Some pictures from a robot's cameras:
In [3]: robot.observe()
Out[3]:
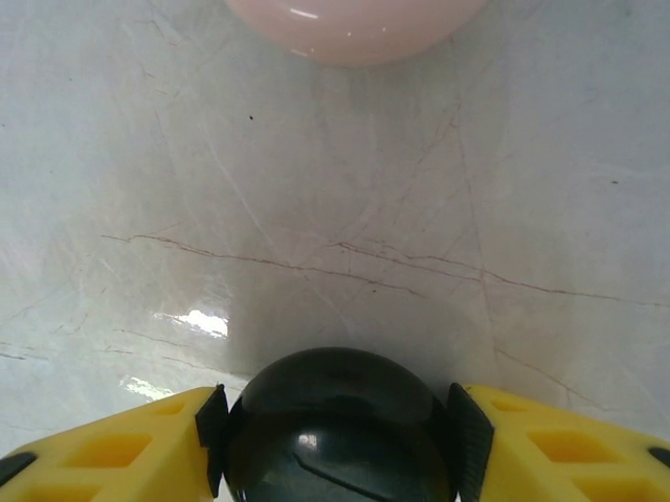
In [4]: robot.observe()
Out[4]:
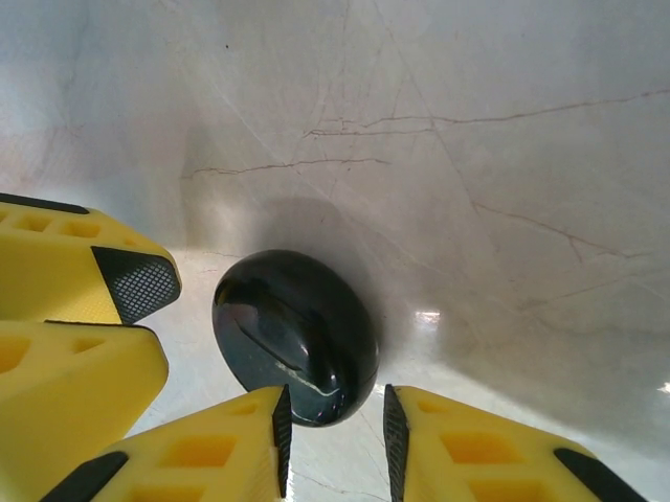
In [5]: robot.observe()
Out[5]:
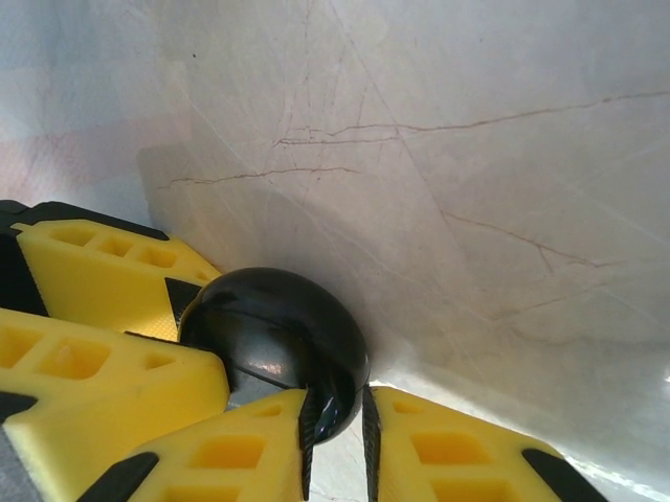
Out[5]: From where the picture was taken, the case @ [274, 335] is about 0.091 m away.
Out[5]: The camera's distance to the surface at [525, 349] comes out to 0.079 m.
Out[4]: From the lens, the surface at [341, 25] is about 0.080 m away.
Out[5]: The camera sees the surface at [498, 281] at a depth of 0.076 m.
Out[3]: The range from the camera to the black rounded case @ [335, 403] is 0.078 m.
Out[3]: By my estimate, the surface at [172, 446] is 0.065 m from the camera.
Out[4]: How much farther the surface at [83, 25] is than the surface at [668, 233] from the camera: 0.063 m.
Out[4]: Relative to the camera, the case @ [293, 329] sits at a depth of 0.093 m.
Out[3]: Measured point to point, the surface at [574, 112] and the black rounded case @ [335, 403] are 0.066 m apart.
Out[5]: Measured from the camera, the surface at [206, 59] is 0.094 m away.
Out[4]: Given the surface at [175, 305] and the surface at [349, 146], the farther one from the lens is the surface at [175, 305].
